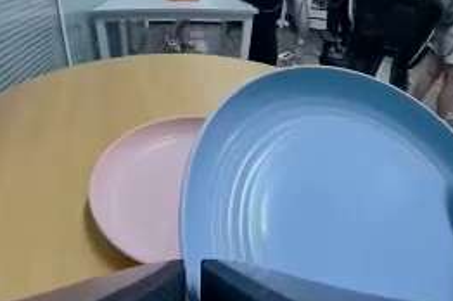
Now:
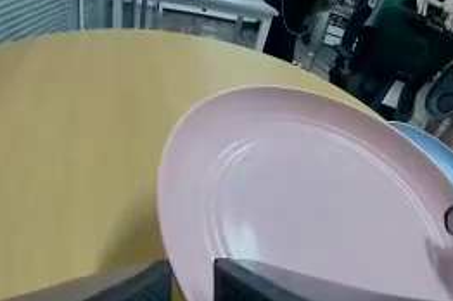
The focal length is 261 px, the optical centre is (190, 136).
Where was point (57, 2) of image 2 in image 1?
[42, 34]
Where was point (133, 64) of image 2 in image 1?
[117, 89]
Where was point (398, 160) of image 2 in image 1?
moved
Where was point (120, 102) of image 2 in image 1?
[106, 128]
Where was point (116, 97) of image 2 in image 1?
[102, 124]
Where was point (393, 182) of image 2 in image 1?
moved
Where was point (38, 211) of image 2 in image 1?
[43, 237]
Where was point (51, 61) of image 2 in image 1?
[40, 97]
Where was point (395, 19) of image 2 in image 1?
out of view
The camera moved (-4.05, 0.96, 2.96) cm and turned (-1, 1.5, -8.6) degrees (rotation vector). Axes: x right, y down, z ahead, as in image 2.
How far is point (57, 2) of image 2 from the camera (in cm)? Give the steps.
Same point in image 1: (42, 34)
Lens distortion: too large to triangulate
Depth by eye ≈ 91.4 cm
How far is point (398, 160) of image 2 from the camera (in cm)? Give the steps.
Same point in image 1: it moved, so can't triangulate
Depth by eye ≈ 17.7 cm
